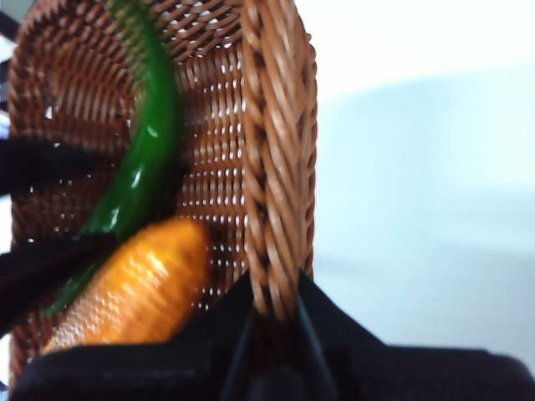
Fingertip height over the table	193 mm
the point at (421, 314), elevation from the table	0 mm
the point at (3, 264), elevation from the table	223 mm
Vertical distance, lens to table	299 mm
